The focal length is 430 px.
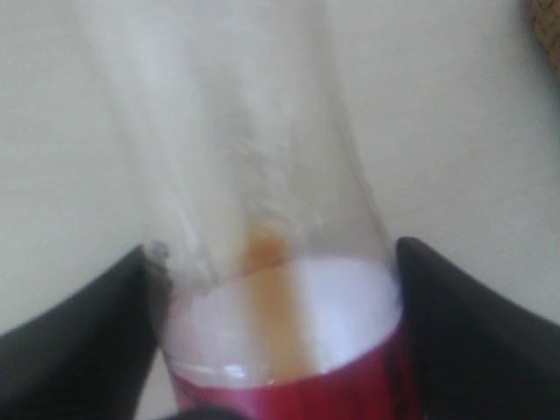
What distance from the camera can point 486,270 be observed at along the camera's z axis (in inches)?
6.35

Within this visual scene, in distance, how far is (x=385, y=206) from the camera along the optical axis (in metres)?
0.15

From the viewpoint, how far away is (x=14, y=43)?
12.5 centimetres

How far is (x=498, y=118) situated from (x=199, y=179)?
0.11 metres

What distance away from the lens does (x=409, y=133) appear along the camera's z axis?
15.5cm

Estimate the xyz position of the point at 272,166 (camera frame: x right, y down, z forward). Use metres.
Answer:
(-0.002, -0.008, 0.139)

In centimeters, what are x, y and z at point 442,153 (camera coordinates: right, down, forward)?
(6.0, -1.4, 15.8)

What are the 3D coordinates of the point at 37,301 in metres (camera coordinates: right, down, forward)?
(-0.071, 0.033, 0.128)

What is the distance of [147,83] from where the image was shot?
13.0 centimetres

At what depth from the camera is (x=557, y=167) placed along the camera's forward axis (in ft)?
0.56

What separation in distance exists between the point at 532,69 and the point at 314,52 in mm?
87

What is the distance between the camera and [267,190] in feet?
0.45

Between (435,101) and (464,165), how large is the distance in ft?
0.09

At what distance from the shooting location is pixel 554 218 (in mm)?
171

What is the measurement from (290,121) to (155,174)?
0.152ft

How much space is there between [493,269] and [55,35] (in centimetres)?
16.7

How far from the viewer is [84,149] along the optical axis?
0.425 feet

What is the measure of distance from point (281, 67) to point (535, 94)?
10.1 centimetres
